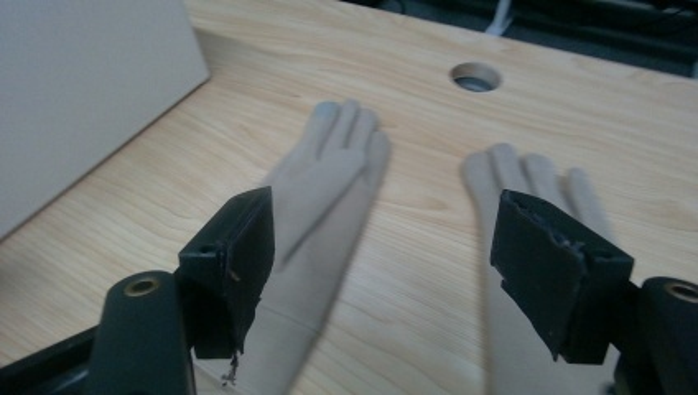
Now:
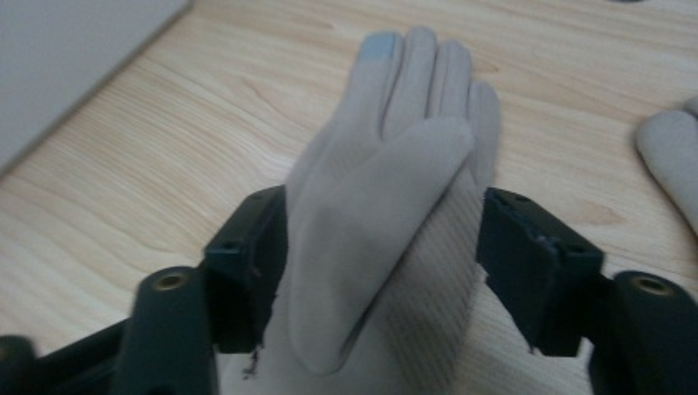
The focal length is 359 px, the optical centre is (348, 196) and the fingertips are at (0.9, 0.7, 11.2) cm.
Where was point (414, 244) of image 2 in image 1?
[328, 212]
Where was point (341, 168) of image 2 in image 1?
[293, 175]
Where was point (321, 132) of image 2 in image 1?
[285, 156]
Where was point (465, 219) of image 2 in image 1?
[358, 204]
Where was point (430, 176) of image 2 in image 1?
[339, 178]
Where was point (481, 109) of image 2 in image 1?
[377, 146]
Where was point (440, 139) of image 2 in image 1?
[347, 159]
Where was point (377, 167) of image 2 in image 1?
[312, 173]
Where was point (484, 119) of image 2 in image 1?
[378, 152]
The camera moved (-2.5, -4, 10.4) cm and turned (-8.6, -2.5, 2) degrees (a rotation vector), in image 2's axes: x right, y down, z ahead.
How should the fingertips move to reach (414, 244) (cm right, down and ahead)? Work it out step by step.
In image 1: (328, 212)
Lens distortion: small
With the camera's turn undone = (328, 212) rotated by (8.6, 2.5, -2) degrees = (343, 158)
Parallax in y = 158 − 244 = -86 px
Pixels from centre = 158 − 196 = -38 px
Depth = (focal length × move down − pixels from centre × move ahead) / parallax = (359 × (-4) − (-38) × 10.4) / (-86) = (-1436 − (-395.2)) / (-86) = -1040.8 / (-86) = 12.1 cm
Right of the camera = (x − centre x) × depth / focal length = (414 − 348) × 12.1 / 359 = 2.2 cm
Down from the camera = (y − centre y) × depth / focal length = (244 − 196) × 12.1 / 359 = 1.6 cm
Offset = (right, down, depth) − fingertips = (2.2, 1.6, 12.1) − (0.9, 0.7, 11.2) = (1.3, 0.9, 0.9) cm
Between the fingers? maybe
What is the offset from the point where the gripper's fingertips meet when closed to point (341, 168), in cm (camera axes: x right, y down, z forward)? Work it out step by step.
In image 1: (293, 175)
Lens distortion: small
With the camera's turn undone = (293, 175) rotated by (8.6, 2.5, -2) degrees = (306, 122)
Parallax in y = 122 − 168 = -46 px
Pixels from centre = 122 − 196 = -74 px
Depth = (focal length × move down − pixels from centre × move ahead) / parallax = (359 × (-4) − (-74) × 10.4) / (-46) = (-1436 − (-769.6)) / (-46) = -666.4 / (-46) = 14.5 cm
Right of the camera = (x − centre x) × depth / focal length = (341 − 348) × 14.5 / 359 = -0.3 cm
Down from the camera = (y − centre y) × depth / focal length = (168 − 196) × 14.5 / 359 = -1.1 cm
Offset = (right, down, depth) − fingertips = (-0.3, -1.1, 14.5) − (0.9, 0.7, 11.2) = (-1.2, -1.8, 3.3) cm
Between the fingers? no
